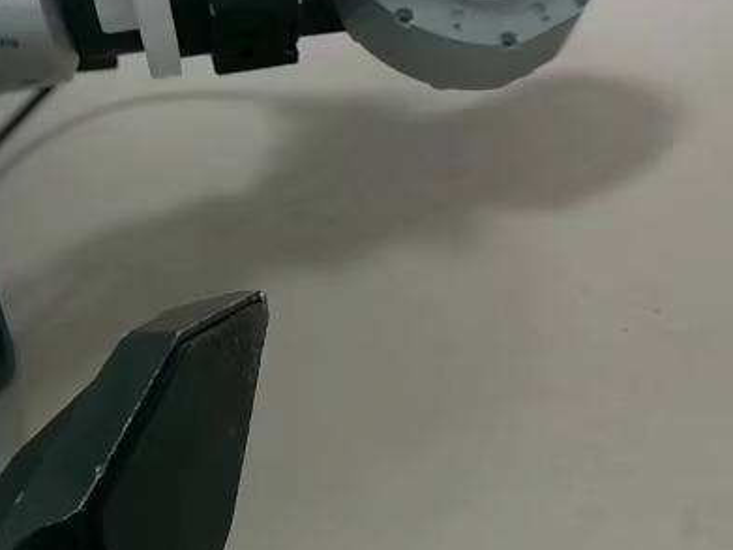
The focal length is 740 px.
Would you say point x=523, y=494 or point x=597, y=203 is farther from the camera?
=> Point x=597, y=203
Is point x=126, y=229 nearer the camera than point x=139, y=428, or is it the reverse?
=> Point x=139, y=428
Checking: how far is point x=171, y=275 from my camera right now? A rough figure will do. Spell it out.
=> Twenty-six centimetres
I'd like the distance from the camera to point x=608, y=457. A rough figure will do. Spell it out.
=> Seventeen centimetres
